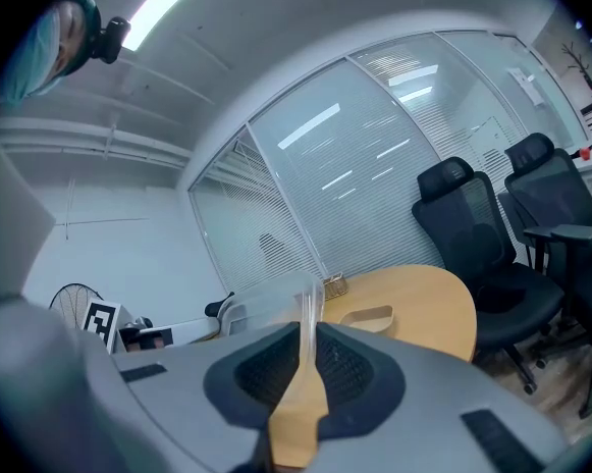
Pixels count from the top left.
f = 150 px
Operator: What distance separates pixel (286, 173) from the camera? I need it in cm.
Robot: 118.0 cm
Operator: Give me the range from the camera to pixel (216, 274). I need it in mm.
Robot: 1593 mm
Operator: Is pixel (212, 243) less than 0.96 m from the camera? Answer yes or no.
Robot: no
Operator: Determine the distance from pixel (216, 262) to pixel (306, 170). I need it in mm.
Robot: 1307 mm
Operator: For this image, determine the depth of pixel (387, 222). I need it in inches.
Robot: 36.3 in
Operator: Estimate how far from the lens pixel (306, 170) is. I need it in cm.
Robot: 111.6 cm
